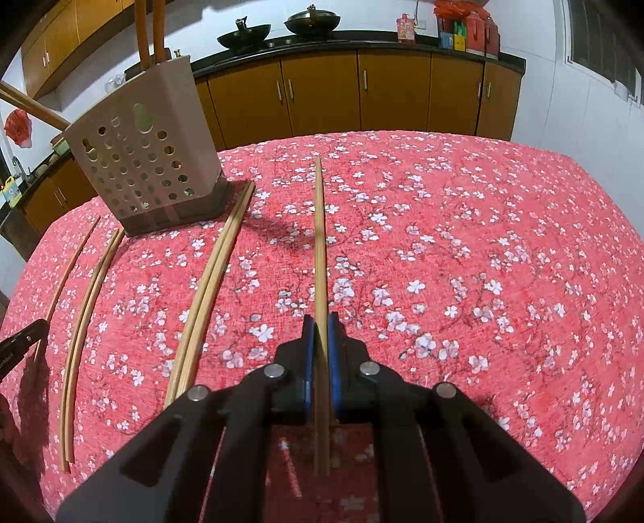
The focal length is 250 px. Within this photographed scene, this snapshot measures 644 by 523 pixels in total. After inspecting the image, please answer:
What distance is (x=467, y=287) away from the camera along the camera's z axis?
135 mm

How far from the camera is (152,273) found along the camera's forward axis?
0.17 meters

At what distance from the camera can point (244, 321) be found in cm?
13.7

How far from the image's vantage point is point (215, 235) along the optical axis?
0.619 feet

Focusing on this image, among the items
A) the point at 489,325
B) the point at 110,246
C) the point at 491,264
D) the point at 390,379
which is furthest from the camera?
the point at 110,246

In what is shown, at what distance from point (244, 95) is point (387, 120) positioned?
2.574 ft

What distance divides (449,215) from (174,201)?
0.23 m

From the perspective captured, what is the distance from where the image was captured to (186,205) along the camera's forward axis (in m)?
0.19

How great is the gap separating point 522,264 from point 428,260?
8.1 centimetres

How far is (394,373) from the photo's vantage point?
0.07 meters

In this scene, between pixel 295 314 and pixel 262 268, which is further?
pixel 262 268

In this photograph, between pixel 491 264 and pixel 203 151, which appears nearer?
pixel 491 264

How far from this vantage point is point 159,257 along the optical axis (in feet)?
0.59

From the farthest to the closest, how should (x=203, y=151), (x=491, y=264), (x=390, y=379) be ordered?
(x=203, y=151) > (x=491, y=264) > (x=390, y=379)

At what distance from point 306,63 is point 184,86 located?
1.14 metres

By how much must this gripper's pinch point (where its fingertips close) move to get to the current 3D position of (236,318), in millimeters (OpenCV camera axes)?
(-52, -3, 9)

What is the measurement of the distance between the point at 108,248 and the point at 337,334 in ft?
0.87

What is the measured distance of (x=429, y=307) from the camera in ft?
0.43

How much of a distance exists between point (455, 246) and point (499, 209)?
8.2cm

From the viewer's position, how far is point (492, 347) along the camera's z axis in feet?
0.35

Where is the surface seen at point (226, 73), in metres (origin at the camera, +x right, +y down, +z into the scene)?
(-0.461, -0.923, 0.883)

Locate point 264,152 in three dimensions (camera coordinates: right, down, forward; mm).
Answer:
(-70, -136, 280)

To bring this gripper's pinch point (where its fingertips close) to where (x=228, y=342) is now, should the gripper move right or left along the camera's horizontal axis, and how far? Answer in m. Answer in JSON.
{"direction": "left", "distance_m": 0.053}

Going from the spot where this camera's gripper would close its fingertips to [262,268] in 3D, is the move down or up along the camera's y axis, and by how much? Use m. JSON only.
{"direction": "up", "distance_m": 0.032}

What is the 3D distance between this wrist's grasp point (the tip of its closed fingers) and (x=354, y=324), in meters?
0.02

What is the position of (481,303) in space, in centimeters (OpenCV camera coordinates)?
(9.8, 2.5, 12.6)

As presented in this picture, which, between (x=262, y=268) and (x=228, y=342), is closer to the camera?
(x=228, y=342)
